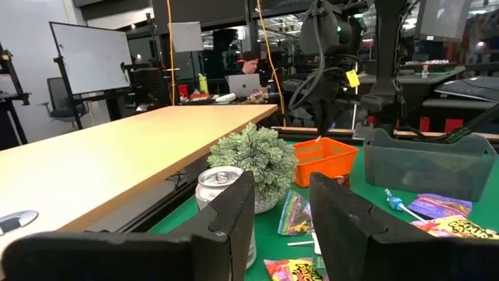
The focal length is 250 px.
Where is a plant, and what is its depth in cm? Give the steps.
Location: (252, 151)
Edge pixels: (224, 137), (294, 178)
Apparent size = √((294 - 224)² + (178 - 137)²) = 81 px
Physical size ≈ 13.3 cm
Distance from the camera = focal length × physical size / apparent size = 250 × 13.3 / 81 = 41.0 cm
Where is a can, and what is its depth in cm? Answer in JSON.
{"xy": [217, 178], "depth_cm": 29.6}
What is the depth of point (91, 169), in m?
0.65
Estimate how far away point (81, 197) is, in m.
0.50
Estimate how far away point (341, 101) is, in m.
0.46
